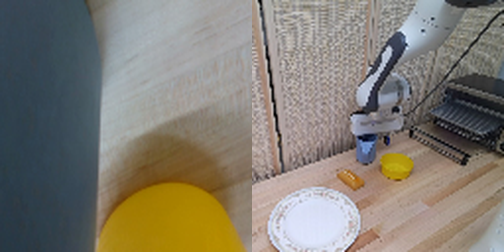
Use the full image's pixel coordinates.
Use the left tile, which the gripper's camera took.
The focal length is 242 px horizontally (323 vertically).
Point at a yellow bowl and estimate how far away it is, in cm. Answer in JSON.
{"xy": [170, 219], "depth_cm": 12.0}
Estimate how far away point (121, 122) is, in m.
0.120
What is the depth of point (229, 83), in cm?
11.4
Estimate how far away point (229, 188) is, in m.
0.144
